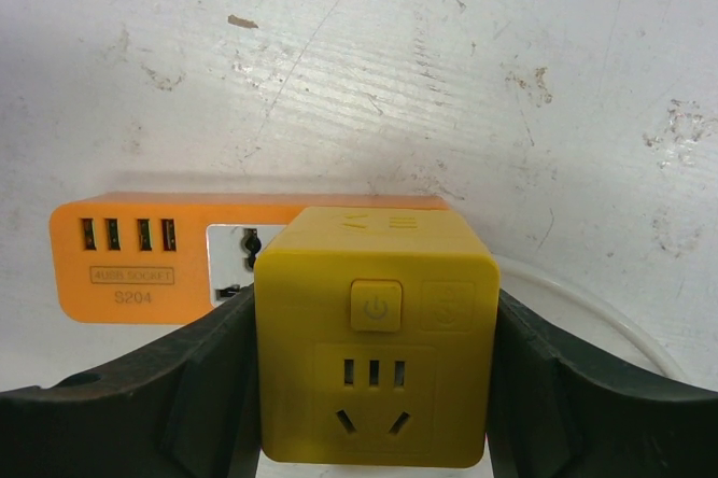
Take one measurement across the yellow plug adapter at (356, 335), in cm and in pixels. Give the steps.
Physical span ≈ 5.6 cm
Edge pixels: (258, 333), (493, 339)
Span in the image = √((493 − 258)² + (339 − 333)²) = 235 px
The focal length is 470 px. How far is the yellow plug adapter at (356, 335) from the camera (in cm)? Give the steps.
Distance from the camera = focal length × physical span / span in the image = 470 × 5.6 / 235 = 11.2 cm
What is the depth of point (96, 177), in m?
0.204
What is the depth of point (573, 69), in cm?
19.4
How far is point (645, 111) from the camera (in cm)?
19.7
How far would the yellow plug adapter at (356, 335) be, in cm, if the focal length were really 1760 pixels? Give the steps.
Distance from the camera = focal length × physical span / span in the image = 1760 × 5.6 / 235 = 41.9 cm
